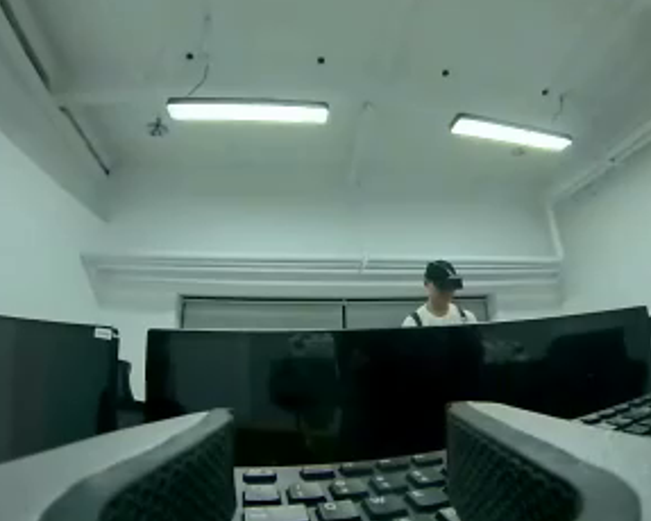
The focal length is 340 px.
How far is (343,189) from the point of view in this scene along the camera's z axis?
143.41 inches

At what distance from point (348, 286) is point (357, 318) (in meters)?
0.45

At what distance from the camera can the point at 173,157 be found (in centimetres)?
357.3

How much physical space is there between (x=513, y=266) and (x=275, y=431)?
3799 millimetres

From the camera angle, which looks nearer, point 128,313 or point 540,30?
point 540,30

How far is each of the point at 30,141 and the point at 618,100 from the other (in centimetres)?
541.6

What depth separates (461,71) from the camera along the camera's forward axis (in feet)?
8.54

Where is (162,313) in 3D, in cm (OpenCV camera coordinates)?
(-168.3, 56.0, 335.7)

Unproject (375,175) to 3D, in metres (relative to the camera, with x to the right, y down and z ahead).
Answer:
(0.554, -0.946, 3.711)

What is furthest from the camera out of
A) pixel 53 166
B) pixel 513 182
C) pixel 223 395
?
pixel 513 182

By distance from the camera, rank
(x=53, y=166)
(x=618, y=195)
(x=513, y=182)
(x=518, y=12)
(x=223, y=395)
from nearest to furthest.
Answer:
(x=223, y=395) → (x=518, y=12) → (x=53, y=166) → (x=618, y=195) → (x=513, y=182)

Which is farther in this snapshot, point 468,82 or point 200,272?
point 200,272

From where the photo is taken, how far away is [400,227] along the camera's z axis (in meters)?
3.58

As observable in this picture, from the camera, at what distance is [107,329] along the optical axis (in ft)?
1.07

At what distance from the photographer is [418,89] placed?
8.984 ft

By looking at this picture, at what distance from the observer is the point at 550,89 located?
2674mm

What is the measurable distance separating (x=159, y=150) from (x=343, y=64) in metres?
2.19

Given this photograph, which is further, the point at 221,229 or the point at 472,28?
the point at 221,229

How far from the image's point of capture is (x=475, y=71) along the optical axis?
2591 millimetres

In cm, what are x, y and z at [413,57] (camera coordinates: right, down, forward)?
(72.3, -166.9, 250.5)

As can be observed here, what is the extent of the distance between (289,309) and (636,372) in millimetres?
3415

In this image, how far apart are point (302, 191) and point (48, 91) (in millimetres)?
2593

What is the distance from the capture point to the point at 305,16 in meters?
2.17
